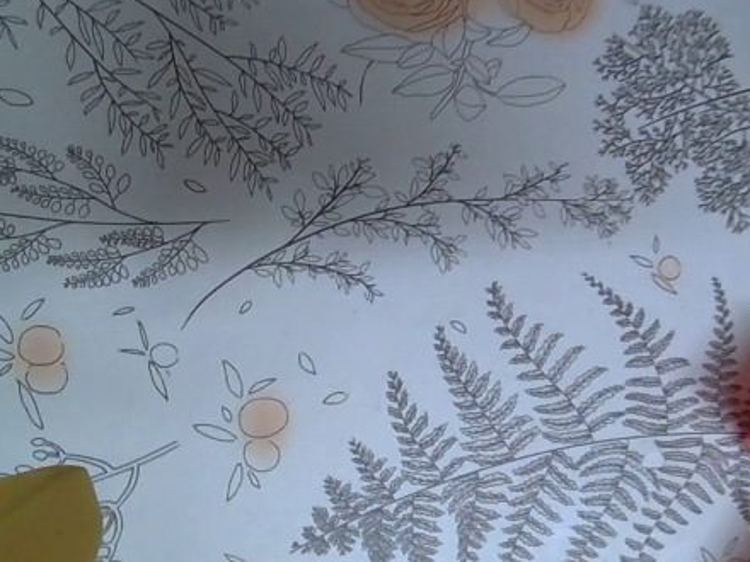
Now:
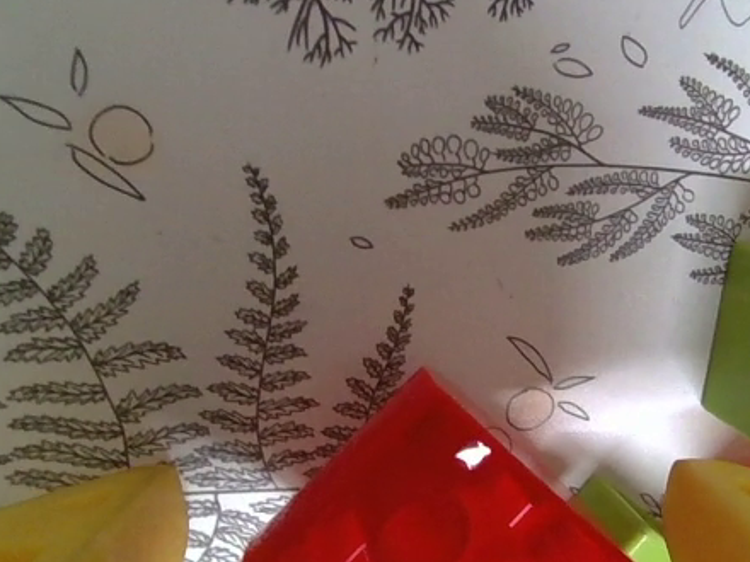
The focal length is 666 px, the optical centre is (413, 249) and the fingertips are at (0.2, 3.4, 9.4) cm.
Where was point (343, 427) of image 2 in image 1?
out of view
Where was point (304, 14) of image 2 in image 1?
[732, 214]
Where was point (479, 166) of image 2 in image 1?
out of view
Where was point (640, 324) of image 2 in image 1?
out of view
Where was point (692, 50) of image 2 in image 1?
out of view
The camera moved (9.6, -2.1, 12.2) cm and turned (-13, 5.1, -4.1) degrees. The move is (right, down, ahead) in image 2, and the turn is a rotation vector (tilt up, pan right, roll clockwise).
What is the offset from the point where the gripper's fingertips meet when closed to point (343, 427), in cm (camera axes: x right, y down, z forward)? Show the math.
Match in image 1: out of view, so can't triangulate
Depth by eye ≈ 10.0 cm
Right of the camera = (x - centre x) · depth / focal length = (343 - 413) · 10.0 / 666 = -1.1 cm
Down from the camera = (y - centre y) · depth / focal length = (427 - 249) · 10.0 / 666 = 2.7 cm
Offset = (right, down, depth) - fingertips = (-1.1, 2.7, 10.0) - (0.2, 3.4, 9.4) = (-1.3, -0.7, 0.6) cm
Between the fingers? maybe
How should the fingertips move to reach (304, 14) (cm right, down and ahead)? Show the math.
Match in image 1: (732, 214)
Lens distortion: small
With the camera's turn undone = (732, 214) rotated by (13, -5.1, 4.1) degrees = (678, 84)
Shift in x = 678 - 304 = 374 px
Pixels from centre = 678 - 413 = 265 px
Depth = (focal length · move right - pixels from centre · move ahead) / shift = (666 · 9.6 - 265 · 12.2) / 374 = (6393.6 - 3233) / 374 = 3160.6 / 374 = 8.5 cm
Right of the camera = (x - centre x) · depth / focal length = (304 - 413) · 8.5 / 666 = -1.4 cm
Down from the camera = (y - centre y) · depth / focal length = (14 - 249) · 8.5 / 666 = -3.0 cm
Offset = (right, down, depth) - fingertips = (-1.4, -3.0, 8.5) - (0.2, 3.4, 9.4) = (-1.6, -6.4, -0.9) cm
Between the fingers? no
